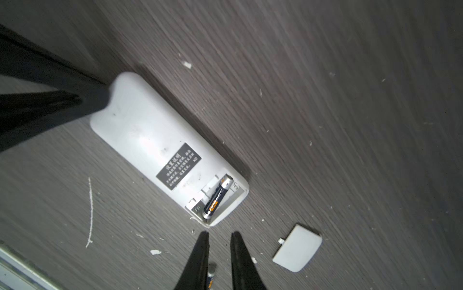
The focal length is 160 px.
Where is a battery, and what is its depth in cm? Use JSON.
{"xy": [225, 182], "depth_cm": 13.6}
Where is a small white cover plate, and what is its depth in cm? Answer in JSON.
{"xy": [296, 252], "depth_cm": 17.0}
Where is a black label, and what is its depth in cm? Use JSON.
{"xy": [185, 158], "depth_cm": 12.8}
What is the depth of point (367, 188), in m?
0.16
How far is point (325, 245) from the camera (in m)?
0.17
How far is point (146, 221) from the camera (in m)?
0.17
